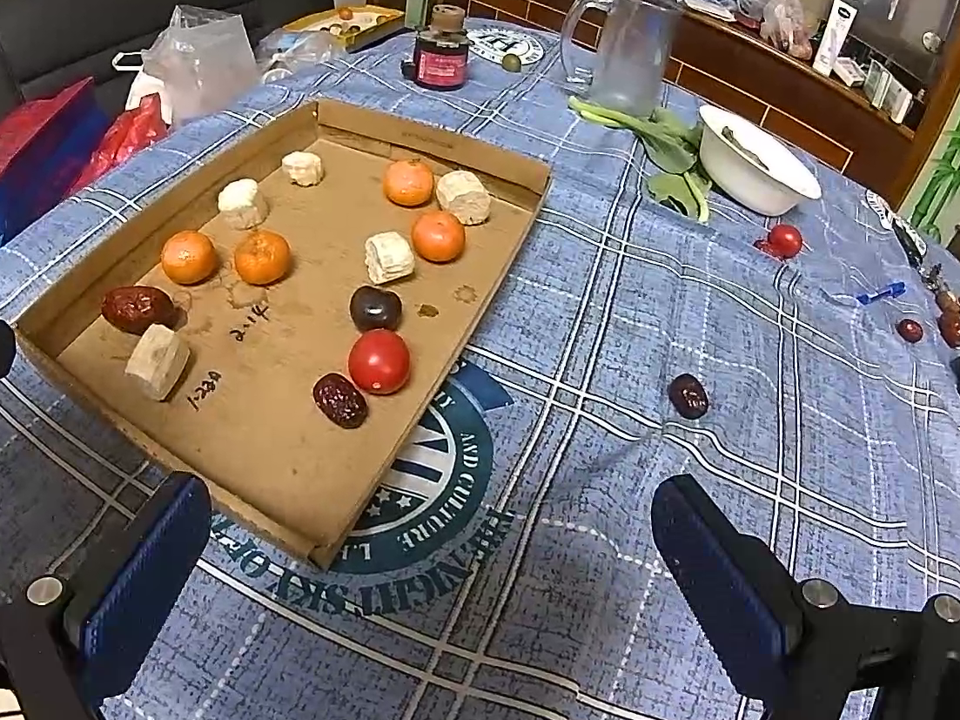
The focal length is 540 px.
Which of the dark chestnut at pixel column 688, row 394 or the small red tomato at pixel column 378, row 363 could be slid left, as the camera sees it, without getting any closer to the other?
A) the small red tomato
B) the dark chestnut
A) the small red tomato
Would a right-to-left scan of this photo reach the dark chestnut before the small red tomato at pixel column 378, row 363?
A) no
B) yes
B) yes
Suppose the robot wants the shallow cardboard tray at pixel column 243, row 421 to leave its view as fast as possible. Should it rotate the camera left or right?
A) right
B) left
A) right
